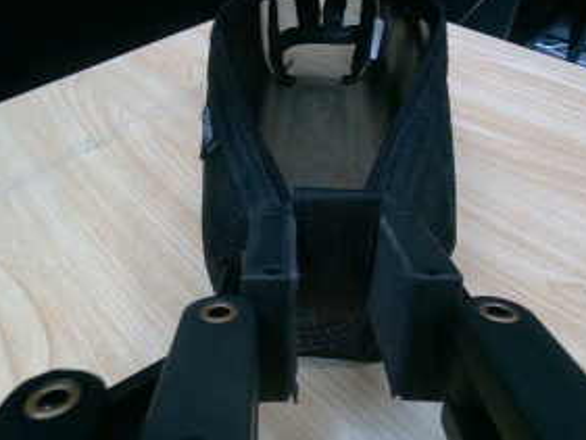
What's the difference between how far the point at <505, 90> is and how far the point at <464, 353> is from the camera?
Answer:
Around 8.5 inches, I think.
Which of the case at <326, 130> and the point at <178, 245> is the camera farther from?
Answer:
The case at <326, 130> is more distant.
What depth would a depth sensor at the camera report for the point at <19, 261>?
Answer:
Depth: 7.5 inches.
